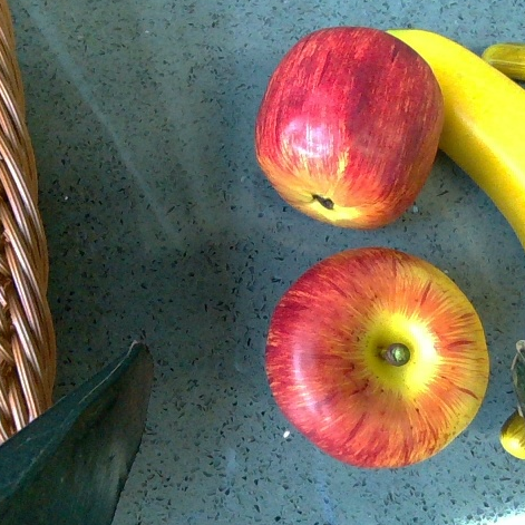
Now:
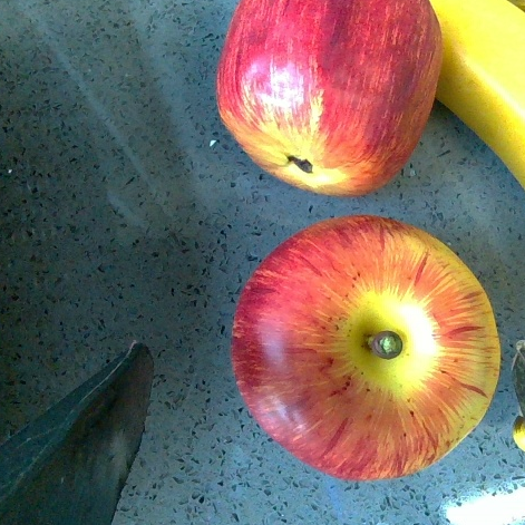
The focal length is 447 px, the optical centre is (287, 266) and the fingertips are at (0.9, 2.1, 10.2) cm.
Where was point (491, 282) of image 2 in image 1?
[482, 306]
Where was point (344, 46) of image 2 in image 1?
[367, 112]
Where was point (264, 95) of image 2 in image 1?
[300, 148]
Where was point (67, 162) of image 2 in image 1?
[116, 191]
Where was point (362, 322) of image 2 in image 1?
[377, 335]
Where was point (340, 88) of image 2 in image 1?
[362, 146]
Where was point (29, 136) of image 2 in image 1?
[84, 168]
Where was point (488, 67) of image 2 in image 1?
[481, 124]
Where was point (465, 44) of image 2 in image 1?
[461, 104]
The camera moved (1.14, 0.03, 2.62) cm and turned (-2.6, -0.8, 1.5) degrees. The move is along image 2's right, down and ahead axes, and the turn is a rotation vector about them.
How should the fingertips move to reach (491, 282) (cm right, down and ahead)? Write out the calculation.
Same point in image 1: (482, 306)
Lens distortion: small
Corrected for the turn = (482, 306) rotated by (2.6, 0.8, -1.5) degrees = (490, 281)
Disparity in x = 490 − 491 = -1 px, too small to triangulate
Depth ≈ 18.2 cm
Right of the camera = (x − centre x) × depth ÷ focal length = (491 − 287) × 18.2 ÷ 447 = 8.3 cm
Down from the camera = (y − centre y) × depth ÷ focal length = (282 − 266) × 18.2 ÷ 447 = 0.7 cm
Offset = (right, down, depth) − fingertips = (8.3, 0.7, 18.2) − (0.9, 2.1, 10.2) = (7.4, -1.4, 8.0) cm
Would closing now pinch that exact spot? no
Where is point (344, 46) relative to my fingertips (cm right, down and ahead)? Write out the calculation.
Same point in image 1: (367, 112)
Lens distortion: small
Corrected for the turn = (367, 112) rotated by (2.6, 0.8, -1.5) degrees = (370, 86)
Disparity in y = 86 − 46 = 40 px
Pixels from centre = 86 − 266 = -180 px
Depth = (focal length × move down − pixels from centre × move ahead) ÷ disparity = (447 × 0.03 − (-180) × 2.62) ÷ 40 = (13.41 − (-471.6)) ÷ 40 = 485.01 ÷ 40 = 12.1 cm
Right of the camera = (x − centre x) × depth ÷ focal length = (344 − 287) × 12.1 ÷ 447 = 1.5 cm
Down from the camera = (y − centre y) × depth ÷ focal length = (46 − 266) × 12.1 ÷ 447 = -6.0 cm
Offset = (right, down, depth) − fingertips = (1.5, -6.0, 12.1) − (0.9, 2.1, 10.2) = (0.6, -8.1, 1.9) cm
Would closing now pinch that exact spot? no
